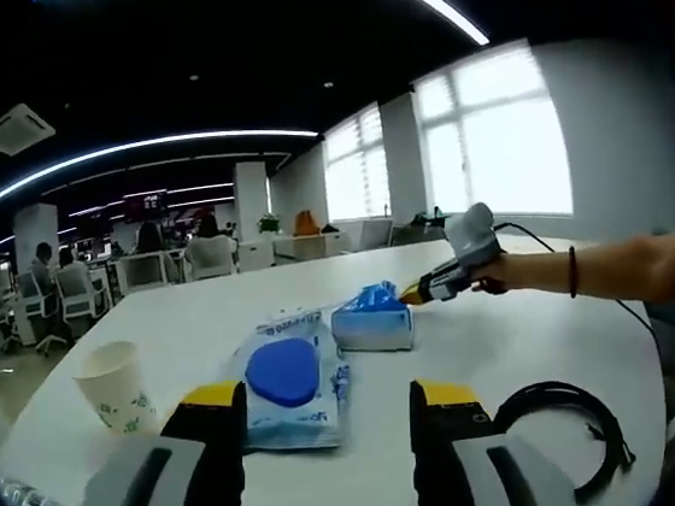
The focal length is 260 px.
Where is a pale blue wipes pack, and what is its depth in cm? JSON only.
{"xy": [297, 383], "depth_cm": 22.8}
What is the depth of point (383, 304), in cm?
32.3
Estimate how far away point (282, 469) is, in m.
0.140
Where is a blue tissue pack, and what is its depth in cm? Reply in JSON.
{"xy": [375, 321], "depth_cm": 31.2}
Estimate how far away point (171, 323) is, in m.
0.452
